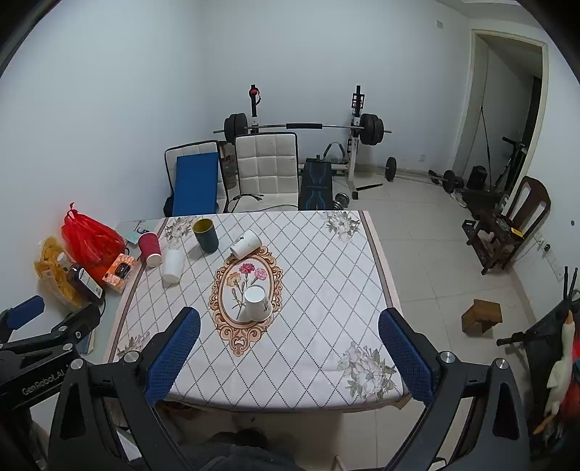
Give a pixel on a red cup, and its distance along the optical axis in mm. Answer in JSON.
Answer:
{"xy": [150, 249], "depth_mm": 678}

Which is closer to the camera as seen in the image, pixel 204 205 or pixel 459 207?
pixel 204 205

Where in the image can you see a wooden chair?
(508, 221)

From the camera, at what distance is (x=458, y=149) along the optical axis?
2165 mm

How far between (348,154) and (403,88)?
1.071 m

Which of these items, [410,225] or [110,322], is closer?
[110,322]

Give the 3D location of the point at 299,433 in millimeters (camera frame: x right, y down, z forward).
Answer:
(56, 946, 809)

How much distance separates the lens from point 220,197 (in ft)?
4.727

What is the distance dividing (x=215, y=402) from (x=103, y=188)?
1003mm

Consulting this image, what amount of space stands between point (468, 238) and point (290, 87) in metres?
2.438

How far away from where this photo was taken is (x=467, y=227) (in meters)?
1.864

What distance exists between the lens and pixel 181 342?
96mm

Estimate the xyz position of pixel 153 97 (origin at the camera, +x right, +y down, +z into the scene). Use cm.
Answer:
(-85.5, -94.2, 98.3)

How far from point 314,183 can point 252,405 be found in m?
1.935

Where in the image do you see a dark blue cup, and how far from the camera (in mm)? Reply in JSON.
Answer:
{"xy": [205, 234], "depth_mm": 680}

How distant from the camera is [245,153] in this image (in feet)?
4.397

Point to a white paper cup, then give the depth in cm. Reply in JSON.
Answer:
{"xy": [256, 303], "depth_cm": 51.4}

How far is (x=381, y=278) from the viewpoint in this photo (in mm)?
642

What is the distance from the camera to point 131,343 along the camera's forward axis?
19.36 inches

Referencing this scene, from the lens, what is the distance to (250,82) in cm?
178.6

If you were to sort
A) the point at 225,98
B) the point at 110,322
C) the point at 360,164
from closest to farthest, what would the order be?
the point at 110,322, the point at 225,98, the point at 360,164
